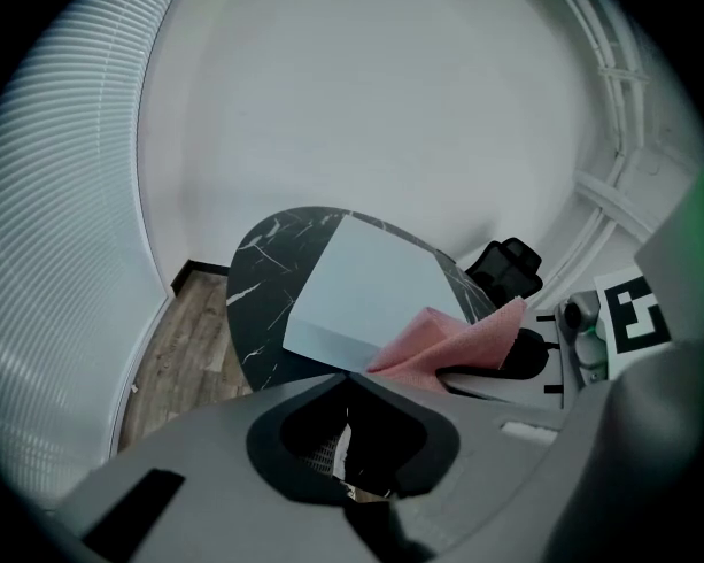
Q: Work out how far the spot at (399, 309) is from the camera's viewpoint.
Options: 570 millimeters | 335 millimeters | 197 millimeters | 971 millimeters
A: 197 millimeters
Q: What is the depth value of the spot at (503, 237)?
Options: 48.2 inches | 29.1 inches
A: 48.2 inches
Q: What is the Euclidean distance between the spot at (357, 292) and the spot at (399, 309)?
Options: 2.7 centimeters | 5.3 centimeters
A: 5.3 centimeters
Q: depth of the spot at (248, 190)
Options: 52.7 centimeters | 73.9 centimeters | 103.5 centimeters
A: 73.9 centimeters
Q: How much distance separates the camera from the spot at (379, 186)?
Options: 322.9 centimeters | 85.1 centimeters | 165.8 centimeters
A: 85.1 centimeters
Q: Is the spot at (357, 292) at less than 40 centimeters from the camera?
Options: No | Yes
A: Yes
